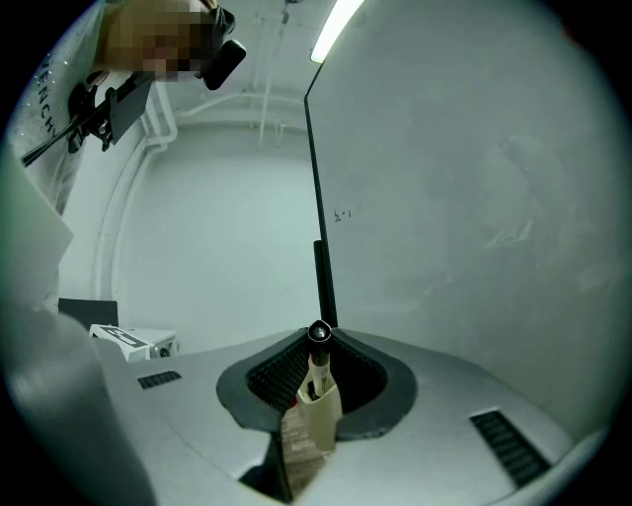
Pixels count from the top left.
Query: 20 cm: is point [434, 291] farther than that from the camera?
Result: No.
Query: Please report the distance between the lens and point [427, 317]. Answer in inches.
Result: Somewhere near 4.5 in.
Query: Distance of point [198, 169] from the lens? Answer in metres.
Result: Approximately 1.440 m.
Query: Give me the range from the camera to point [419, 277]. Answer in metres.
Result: Close to 0.126 m.
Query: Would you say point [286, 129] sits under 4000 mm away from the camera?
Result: Yes.
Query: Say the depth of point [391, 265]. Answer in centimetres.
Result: It's about 15.6 cm away.
